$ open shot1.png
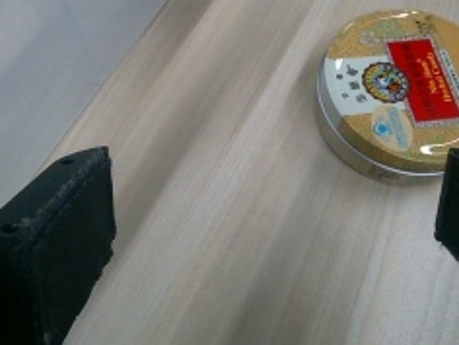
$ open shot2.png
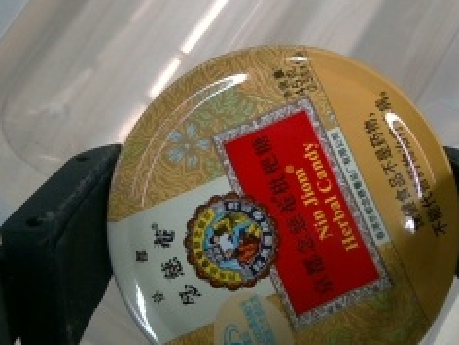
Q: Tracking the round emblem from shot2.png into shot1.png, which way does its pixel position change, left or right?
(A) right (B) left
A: A
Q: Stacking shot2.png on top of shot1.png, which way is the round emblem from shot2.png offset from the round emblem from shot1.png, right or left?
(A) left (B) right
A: A
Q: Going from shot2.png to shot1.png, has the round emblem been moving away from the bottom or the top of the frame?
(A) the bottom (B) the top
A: A
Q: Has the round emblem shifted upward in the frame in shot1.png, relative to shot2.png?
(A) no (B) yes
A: B
